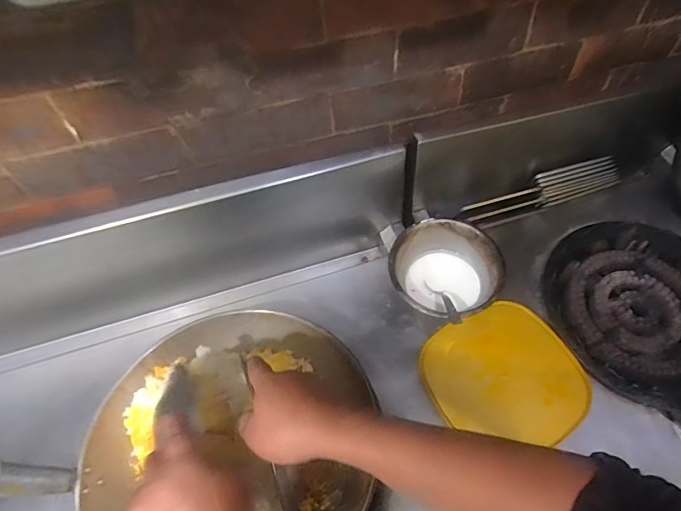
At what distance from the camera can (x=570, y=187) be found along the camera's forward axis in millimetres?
799

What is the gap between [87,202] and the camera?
68.2 centimetres

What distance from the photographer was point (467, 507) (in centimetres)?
30.6

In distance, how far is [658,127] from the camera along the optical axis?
2.679ft

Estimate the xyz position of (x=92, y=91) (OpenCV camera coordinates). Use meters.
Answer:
(-0.281, -0.188, 0.538)

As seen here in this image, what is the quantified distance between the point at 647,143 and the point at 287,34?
2.461ft

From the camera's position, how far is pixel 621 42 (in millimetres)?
687

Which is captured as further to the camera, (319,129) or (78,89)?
(319,129)

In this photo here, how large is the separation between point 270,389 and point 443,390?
321mm

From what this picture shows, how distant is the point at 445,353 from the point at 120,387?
0.440 metres

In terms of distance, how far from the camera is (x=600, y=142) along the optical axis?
2.735ft

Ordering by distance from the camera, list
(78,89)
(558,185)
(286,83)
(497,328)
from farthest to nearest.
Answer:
(558,185)
(497,328)
(286,83)
(78,89)

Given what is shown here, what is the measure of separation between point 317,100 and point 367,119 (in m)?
0.090

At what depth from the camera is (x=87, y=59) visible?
51.1cm

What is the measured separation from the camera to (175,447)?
378mm

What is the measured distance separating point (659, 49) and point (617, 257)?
362 mm

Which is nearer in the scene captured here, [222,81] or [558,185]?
[222,81]

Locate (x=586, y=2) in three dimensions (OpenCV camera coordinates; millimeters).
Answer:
(348, -357, 597)

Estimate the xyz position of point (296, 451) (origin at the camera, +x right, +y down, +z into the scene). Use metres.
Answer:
(-0.035, 0.162, 0.371)

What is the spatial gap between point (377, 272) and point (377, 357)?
156 millimetres

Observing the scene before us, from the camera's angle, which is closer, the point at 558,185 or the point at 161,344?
the point at 161,344

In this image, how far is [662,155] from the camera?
855 millimetres

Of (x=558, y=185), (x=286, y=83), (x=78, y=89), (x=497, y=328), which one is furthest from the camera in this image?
(x=558, y=185)
